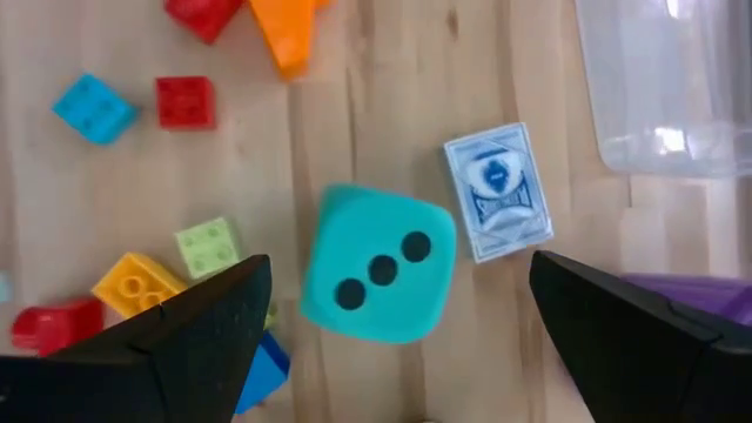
Query: When a scanner sweeps this picture from top to bottom, does it reach the teal die near (378, 280) earlier than the blue card pack?
Result: no
Query: If this photo were flipped vertically, would the blue card pack appear on the left or right side of the gripper?
Result: right
Query: If a robot misplaced the teal die near (378, 280) onto the blue card pack's location, which direction in the image fixes it, right or left?
Result: left
